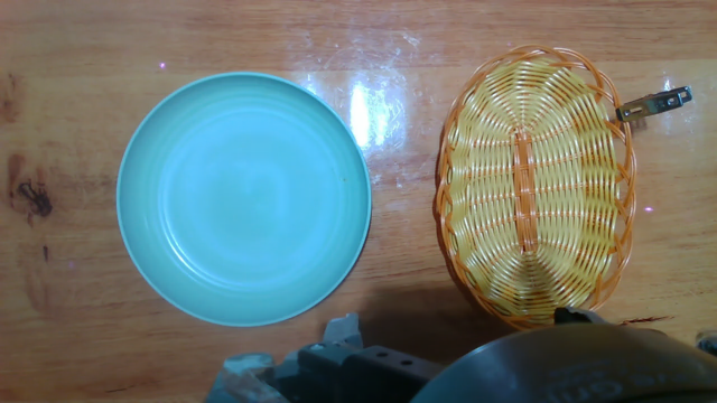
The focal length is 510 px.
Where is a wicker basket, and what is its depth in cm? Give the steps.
Location: (536, 195)
Opposite edges: (440, 185), (633, 190)
Span in pixels = √((633 − 440)² + (190 − 185)²) = 193 px
True span ≈ 14.7 cm
Distance from the camera = focal length × true span ÷ span in pixels = 510 × 14.7 ÷ 193 = 38.8 cm
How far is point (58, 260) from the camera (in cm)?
42.6
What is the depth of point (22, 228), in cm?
42.6
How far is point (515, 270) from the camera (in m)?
0.414
